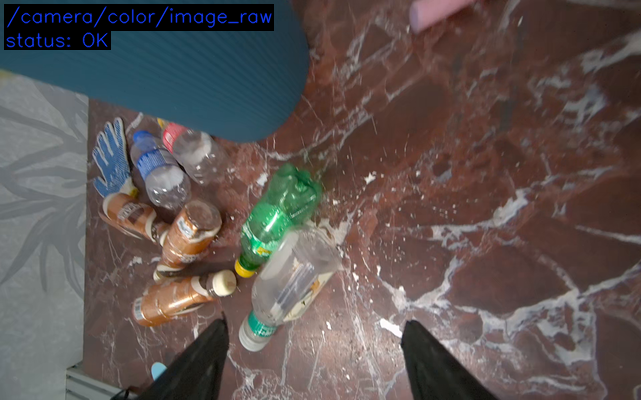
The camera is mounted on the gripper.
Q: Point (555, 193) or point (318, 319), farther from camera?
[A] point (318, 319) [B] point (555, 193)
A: A
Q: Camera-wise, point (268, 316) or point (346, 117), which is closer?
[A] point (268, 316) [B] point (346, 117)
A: A
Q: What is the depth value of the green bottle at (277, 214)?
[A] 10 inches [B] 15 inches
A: A
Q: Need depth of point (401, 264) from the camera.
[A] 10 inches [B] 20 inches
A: A
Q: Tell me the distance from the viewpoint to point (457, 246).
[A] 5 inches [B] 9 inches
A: B
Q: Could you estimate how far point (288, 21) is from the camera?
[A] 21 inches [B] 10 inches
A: B
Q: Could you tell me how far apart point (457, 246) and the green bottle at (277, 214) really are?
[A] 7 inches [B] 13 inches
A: A
